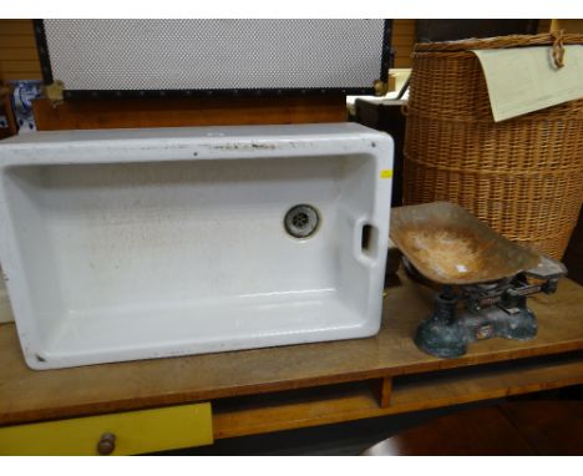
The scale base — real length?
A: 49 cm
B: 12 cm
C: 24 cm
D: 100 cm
C
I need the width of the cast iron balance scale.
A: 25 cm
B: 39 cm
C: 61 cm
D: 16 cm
B
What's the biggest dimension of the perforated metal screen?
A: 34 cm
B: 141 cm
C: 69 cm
C
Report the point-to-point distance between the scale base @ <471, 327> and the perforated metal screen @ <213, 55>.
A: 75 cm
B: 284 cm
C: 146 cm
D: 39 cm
A
